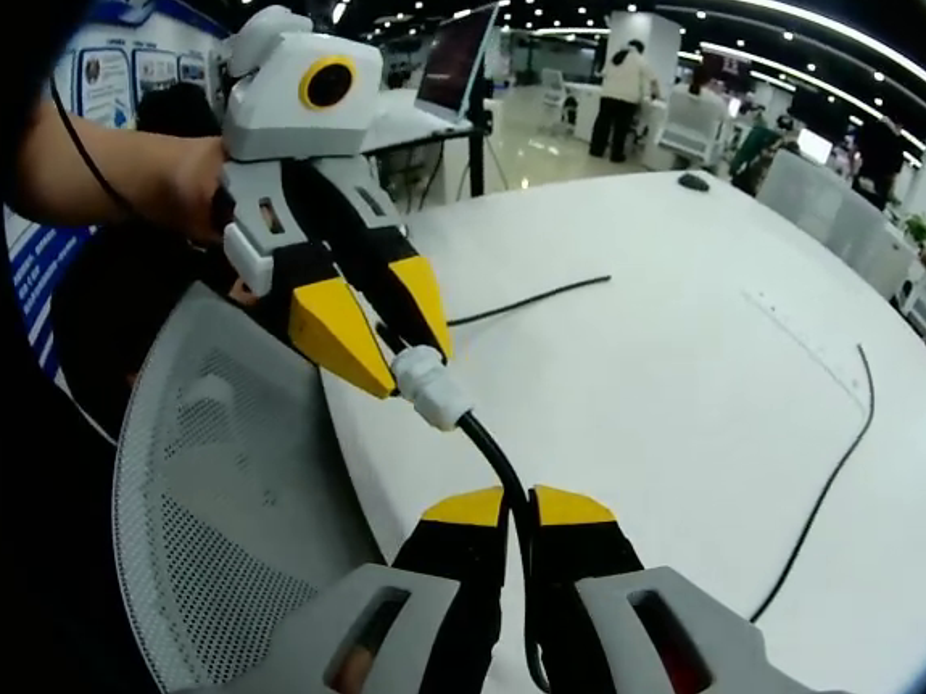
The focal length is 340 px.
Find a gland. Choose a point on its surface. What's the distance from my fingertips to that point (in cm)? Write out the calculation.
Where the fingertips would meet: pixel (516, 478), depth ≈ 12.5 cm
Gland: pixel (429, 384), depth ≈ 11.1 cm
Ahead = object depth − fingertip depth = 11.1 − 12.5 = -1.4 cm
Right of the fingertips ≈ -3.0 cm
Down from the fingertips ≈ -4.1 cm
Distance = √(ahead² + right² + down²) = √((-1.4)² + (-3.0)² + (-4.1)²) = 5.3 cm
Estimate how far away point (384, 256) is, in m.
0.136
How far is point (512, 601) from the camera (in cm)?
18.0
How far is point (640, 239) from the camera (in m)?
0.543
